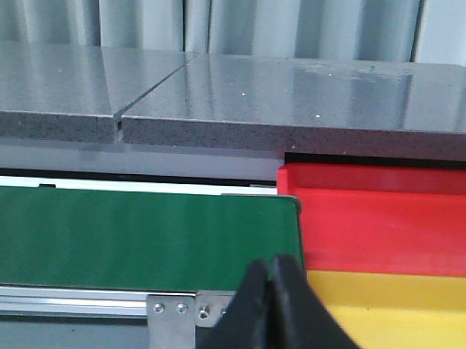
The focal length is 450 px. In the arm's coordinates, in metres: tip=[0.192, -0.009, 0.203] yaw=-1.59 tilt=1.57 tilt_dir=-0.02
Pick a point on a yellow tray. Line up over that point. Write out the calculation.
Yellow tray: pixel (458, 338)
Where the gripper would land: below the picture
Offset right in the picture ~ 0.155 m
Offset up in the picture ~ 0.200 m
Picture right, in the arm's axes = (cos(yaw), sin(yaw)) = (cos(-1.59), sin(-1.59)) = (-0.019, -1.000)
Picture up, in the arm's axes = (-sin(yaw), cos(yaw)) = (1.000, -0.019)
Move = offset right * picture right + offset up * picture up = 0.155 * (-0.019, -1.000) + 0.200 * (1.000, -0.019) = (0.197, -0.159) m
Goal = tip + move = (0.192, -0.009) + (0.197, -0.159) = (0.389, -0.168) m
Distance to move = sqrt(0.197**2 + (-0.159)**2) = 0.253 m
Lined up already (within 0.02 m)? 0.253 >= 0.02, so no
